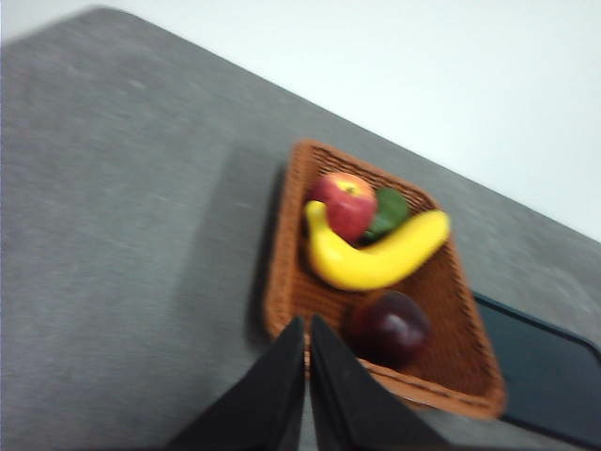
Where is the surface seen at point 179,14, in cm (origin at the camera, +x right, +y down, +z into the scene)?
(-19.7, -32.6, 66.1)

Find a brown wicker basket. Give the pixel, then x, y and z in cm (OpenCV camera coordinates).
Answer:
(283,283), at (-1.7, 4.0, 29.4)

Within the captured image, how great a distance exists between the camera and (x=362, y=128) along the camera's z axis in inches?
29.92

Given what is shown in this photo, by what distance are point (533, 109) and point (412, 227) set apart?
45.8cm

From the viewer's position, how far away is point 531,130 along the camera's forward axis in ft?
2.49

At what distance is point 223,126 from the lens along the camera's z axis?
1.786 ft

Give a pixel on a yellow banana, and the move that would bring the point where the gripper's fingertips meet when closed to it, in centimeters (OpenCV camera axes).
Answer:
(376, 260), offset (6.1, 0.2, 26.1)

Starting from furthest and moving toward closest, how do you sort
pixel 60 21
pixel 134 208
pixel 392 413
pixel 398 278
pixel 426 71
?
1. pixel 426 71
2. pixel 60 21
3. pixel 398 278
4. pixel 134 208
5. pixel 392 413

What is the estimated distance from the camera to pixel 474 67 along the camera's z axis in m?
0.69

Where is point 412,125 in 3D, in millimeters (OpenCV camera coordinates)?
(187, -179, 760)

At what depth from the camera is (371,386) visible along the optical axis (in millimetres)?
83

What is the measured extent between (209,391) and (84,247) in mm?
143

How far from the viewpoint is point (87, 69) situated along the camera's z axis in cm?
49.6

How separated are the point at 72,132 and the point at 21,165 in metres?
0.07

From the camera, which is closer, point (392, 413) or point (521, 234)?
point (392, 413)

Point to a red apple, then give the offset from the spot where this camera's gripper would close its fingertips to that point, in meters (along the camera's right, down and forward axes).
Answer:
[345,201], offset (0.034, -0.052, 0.270)

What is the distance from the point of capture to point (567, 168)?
31.72 inches

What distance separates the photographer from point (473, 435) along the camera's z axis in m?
0.36

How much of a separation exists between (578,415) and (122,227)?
18.87 inches

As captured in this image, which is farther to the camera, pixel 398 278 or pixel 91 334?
pixel 398 278

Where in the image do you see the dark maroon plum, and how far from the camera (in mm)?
(390, 327), 318 mm
